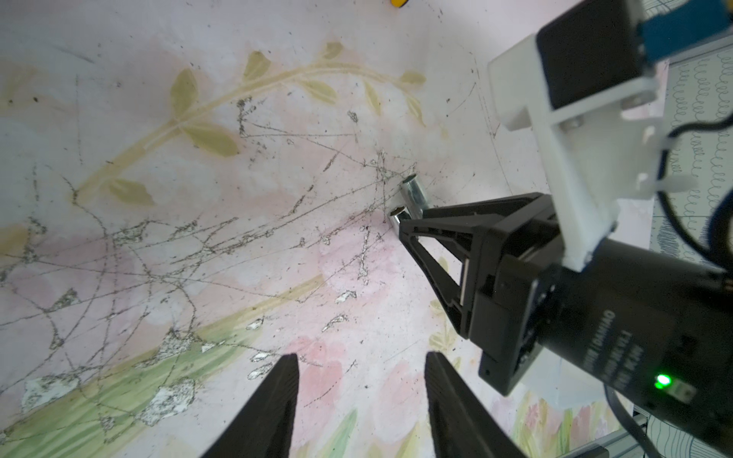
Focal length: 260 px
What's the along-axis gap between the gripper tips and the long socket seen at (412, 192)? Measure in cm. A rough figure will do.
14 cm from the fingertips.
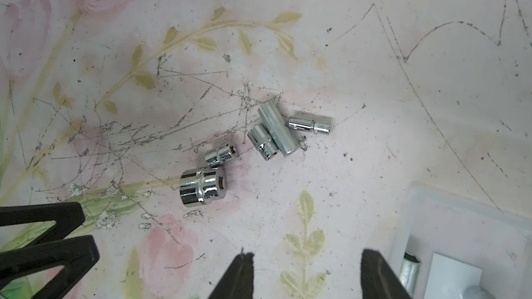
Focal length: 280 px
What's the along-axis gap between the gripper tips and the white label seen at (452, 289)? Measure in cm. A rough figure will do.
7 cm from the fingertips.
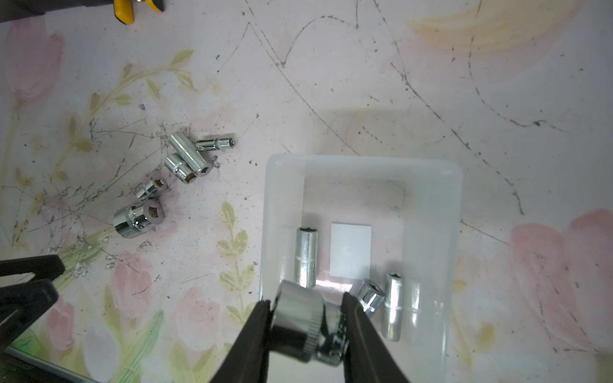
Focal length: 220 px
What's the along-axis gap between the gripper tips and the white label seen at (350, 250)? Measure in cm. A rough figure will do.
9 cm from the fingertips.
